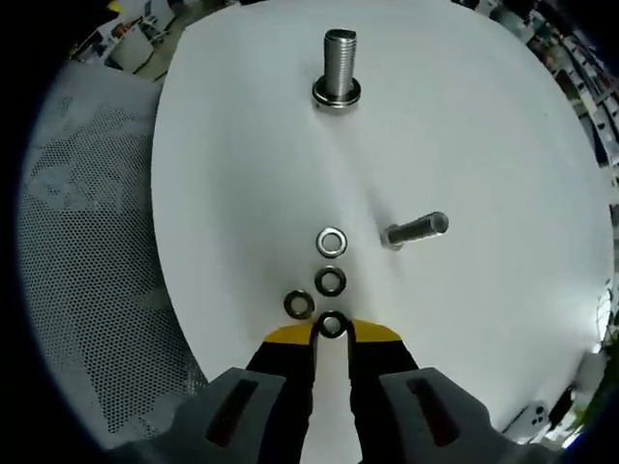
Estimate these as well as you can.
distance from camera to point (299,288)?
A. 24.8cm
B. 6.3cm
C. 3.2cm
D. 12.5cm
D
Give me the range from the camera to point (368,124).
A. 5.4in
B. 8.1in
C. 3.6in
A
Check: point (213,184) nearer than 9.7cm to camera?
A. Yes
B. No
B
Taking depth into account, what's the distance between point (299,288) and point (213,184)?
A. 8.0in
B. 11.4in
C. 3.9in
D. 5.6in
C
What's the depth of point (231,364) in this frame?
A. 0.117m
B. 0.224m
A
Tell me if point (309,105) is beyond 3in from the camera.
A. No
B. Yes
B
